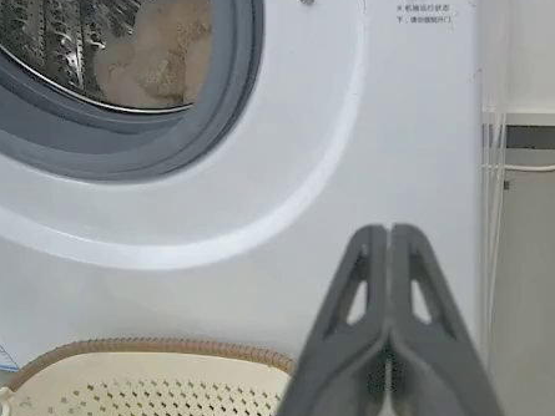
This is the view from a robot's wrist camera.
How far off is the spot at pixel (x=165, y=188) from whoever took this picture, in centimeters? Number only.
50.3
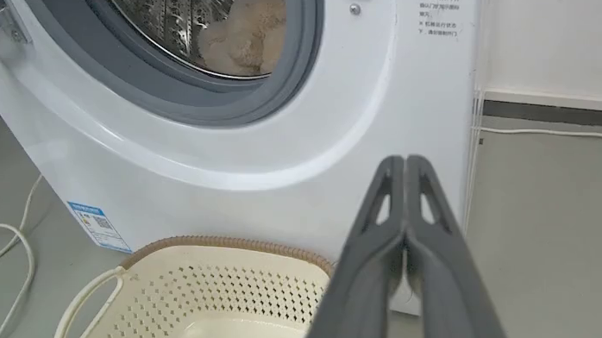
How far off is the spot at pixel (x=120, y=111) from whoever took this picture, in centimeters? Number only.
56.1
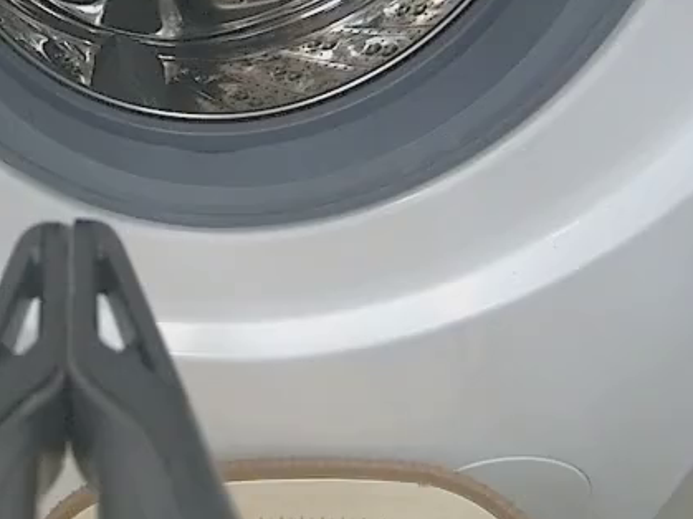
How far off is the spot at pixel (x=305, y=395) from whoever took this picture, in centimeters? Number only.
48.9
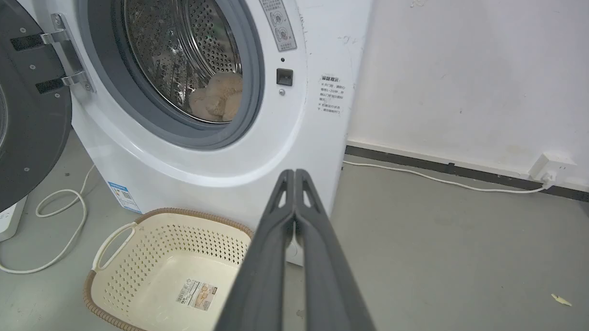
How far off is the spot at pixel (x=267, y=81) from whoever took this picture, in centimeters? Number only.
33.3
